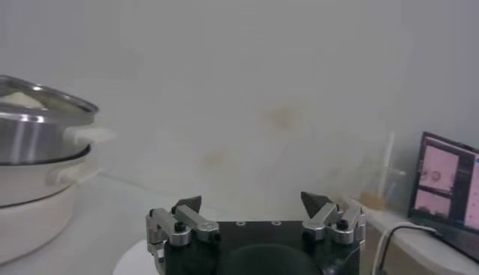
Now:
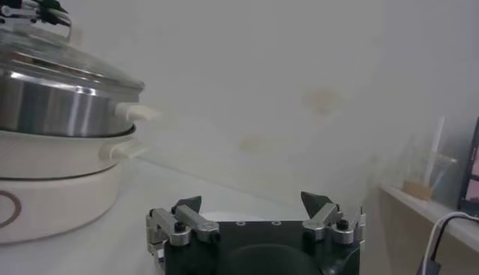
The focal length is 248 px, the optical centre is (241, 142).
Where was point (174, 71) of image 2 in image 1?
[138, 88]
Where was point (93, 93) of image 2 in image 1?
[40, 120]
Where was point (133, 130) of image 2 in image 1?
[87, 151]
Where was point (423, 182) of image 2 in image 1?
[378, 193]
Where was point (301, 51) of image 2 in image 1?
[263, 71]
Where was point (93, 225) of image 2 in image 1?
[43, 251]
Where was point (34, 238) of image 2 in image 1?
out of view
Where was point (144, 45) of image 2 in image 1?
[108, 61]
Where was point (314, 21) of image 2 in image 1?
[275, 42]
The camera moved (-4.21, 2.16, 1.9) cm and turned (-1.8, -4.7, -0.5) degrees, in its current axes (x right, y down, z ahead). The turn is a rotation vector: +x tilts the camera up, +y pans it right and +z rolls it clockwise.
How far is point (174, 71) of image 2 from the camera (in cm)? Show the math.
In image 1: (138, 88)
Lens distortion: small
With the camera's turn undone = (138, 88) rotated by (1.8, 4.7, 0.5) degrees = (161, 81)
Shift in x = 161 − 174 = -13 px
Pixels from centre = 161 − 241 = -80 px
Depth = (focal length × move right − pixels from centre × move ahead) / shift = (248 × (-4.21) − (-80) × 1.9) / (-13) = (-1044.08 − (-152)) / (-13) = -892.08 / (-13) = 68.6 cm
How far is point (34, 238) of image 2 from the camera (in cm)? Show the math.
In image 1: out of view, so can't triangulate
Depth by eye ≈ 31.4 cm
